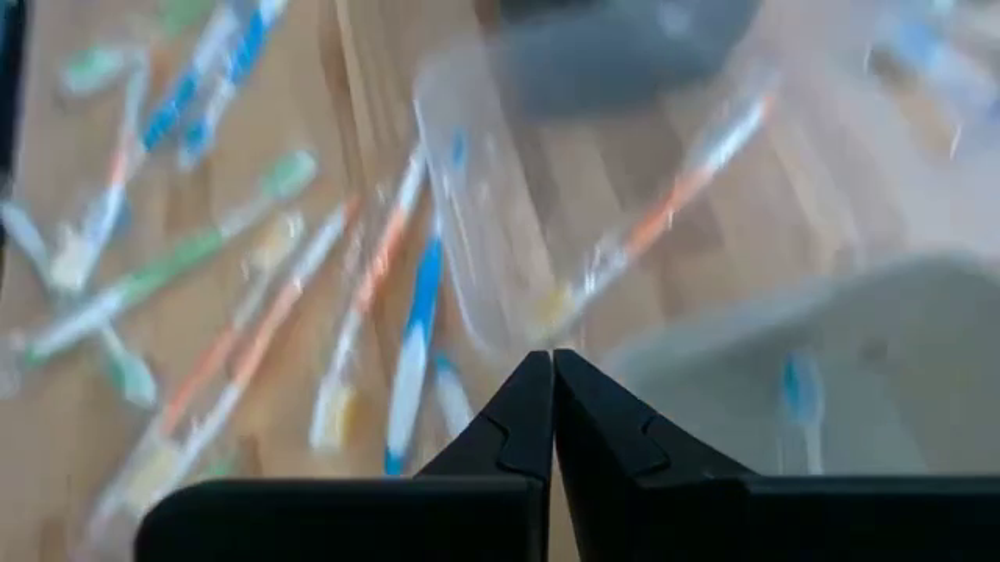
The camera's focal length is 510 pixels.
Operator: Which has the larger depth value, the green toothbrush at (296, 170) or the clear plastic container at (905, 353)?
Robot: the green toothbrush
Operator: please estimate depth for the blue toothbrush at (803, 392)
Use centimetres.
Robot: 22.0 centimeters
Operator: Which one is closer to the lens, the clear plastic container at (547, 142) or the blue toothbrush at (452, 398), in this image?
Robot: the blue toothbrush
